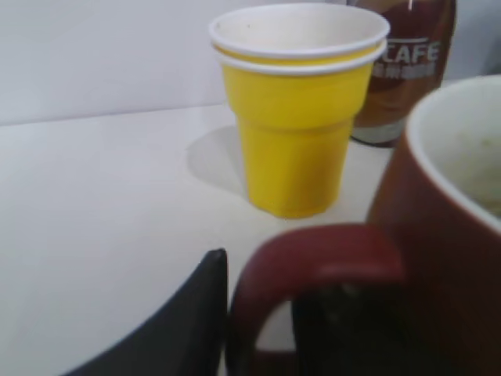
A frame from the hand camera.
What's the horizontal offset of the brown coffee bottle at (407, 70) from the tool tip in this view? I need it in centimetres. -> Right 7.9 cm.
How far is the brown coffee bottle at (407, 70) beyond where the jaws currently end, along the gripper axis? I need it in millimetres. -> About 112 mm.
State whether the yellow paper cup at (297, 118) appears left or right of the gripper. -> Right.
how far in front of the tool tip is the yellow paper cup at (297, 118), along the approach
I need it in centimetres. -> About 4.6 cm.
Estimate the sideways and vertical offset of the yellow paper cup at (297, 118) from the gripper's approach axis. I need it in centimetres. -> Right 1.5 cm, then up 4.3 cm.
